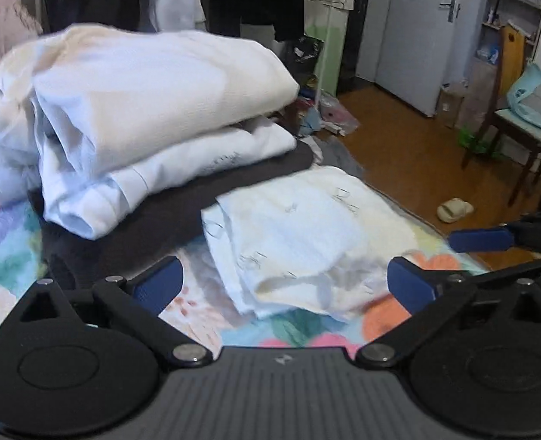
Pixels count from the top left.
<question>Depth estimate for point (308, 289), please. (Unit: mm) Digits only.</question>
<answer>283</answer>
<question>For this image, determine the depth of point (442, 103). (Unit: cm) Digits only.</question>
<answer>230.4</answer>
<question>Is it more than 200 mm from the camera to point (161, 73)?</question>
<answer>yep</answer>
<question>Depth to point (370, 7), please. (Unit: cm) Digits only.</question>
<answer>254.5</answer>
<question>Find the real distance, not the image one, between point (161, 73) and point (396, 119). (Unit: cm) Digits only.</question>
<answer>235.0</answer>
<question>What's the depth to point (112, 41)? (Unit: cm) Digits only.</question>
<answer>34.7</answer>
